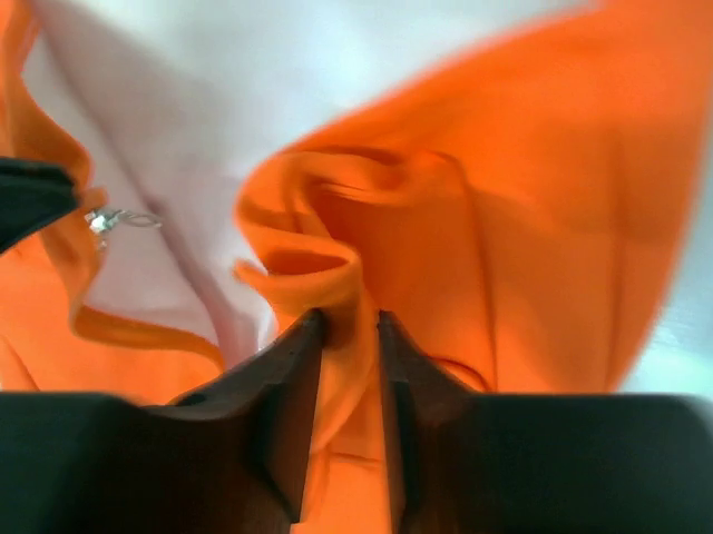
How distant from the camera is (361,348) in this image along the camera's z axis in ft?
0.524

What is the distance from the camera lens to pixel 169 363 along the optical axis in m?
0.350

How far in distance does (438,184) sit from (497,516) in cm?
17.6

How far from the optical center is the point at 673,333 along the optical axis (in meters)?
0.200

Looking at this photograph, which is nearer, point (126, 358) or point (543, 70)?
point (543, 70)

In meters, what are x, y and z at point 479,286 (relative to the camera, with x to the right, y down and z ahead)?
(0.054, 0.011, 0.208)

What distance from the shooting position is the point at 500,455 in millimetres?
31

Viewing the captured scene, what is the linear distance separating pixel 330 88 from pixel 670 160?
154 mm

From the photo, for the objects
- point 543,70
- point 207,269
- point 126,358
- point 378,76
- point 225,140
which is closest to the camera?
point 543,70

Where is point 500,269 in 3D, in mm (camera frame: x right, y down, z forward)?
(62, 3, 202)

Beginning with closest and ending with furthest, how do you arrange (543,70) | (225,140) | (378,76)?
(543,70), (378,76), (225,140)

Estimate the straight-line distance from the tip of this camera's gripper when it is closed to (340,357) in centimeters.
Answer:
1.9

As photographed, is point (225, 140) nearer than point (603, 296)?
No

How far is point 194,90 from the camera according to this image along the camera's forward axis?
257 millimetres

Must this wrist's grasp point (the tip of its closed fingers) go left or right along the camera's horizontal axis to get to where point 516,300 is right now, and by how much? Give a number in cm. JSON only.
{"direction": "right", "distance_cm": 7.5}

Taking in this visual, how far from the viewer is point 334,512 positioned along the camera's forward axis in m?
0.292

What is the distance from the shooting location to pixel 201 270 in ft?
1.020

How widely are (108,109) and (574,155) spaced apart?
288 mm

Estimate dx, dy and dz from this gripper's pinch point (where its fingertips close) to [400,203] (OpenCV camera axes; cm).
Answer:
(2.1, -4.7, 5.0)

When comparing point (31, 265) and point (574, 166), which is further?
point (31, 265)

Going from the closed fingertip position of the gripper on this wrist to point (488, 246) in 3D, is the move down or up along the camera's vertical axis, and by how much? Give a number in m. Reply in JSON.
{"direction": "up", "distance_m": 0.027}

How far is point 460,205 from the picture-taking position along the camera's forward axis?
0.653 feet

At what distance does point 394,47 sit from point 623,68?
0.097 metres

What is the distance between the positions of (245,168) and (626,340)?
21.8 centimetres

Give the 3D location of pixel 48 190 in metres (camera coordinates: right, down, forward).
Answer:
(-0.132, -0.030, 0.179)

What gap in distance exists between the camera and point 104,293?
317mm

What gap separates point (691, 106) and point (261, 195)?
0.541 ft
